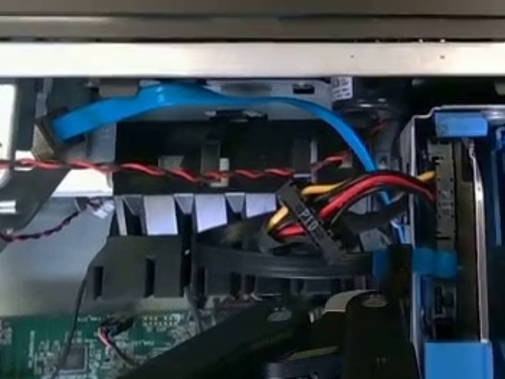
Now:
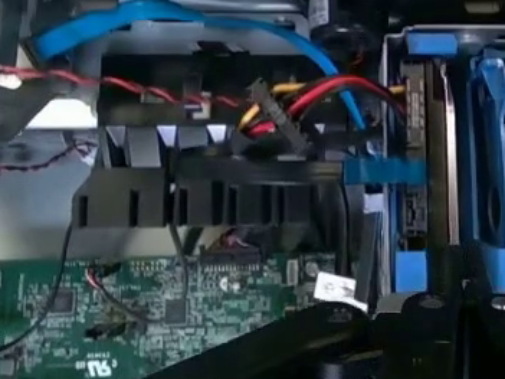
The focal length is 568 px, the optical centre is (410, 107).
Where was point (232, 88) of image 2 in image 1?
[250, 156]
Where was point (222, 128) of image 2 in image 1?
[241, 197]
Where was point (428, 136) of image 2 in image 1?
[457, 220]
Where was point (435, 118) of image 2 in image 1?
[463, 201]
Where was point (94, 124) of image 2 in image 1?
[109, 193]
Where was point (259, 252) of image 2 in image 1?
hidden
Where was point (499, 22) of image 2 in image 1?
out of view
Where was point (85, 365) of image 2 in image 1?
out of view
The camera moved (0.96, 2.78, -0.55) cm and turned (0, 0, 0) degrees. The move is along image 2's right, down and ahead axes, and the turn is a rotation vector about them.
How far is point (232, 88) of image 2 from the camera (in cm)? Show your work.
In image 1: (250, 156)
Lens distortion: small
Corrected for the turn = (250, 156) rotated by (0, 0, 0) degrees = (250, 156)
Parallax in y = 156 − 88 = 68 px
Pixels from centre = 156 − 107 = 49 px
Depth = (focal length × move down − pixels from centre × move ahead) ÷ parallax = (568 × 2.78 − 49 × (-0.55)) ÷ 68 = (1579.04 − (-26.95)) ÷ 68 = 1605.99 ÷ 68 = 23.6 cm
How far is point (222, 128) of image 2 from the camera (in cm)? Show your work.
In image 1: (241, 197)
Lens distortion: small
Corrected for the turn = (241, 197) rotated by (0, 0, 0) degrees = (241, 197)
Parallax in y = 197 − 128 = 69 px
Pixels from centre = 197 − 107 = 90 px
Depth = (focal length × move down − pixels from centre × move ahead) ÷ parallax = (568 × 2.78 − 90 × (-0.55)) ÷ 69 = (1579.04 − (-49.5)) ÷ 69 = 1628.54 ÷ 69 = 23.6 cm
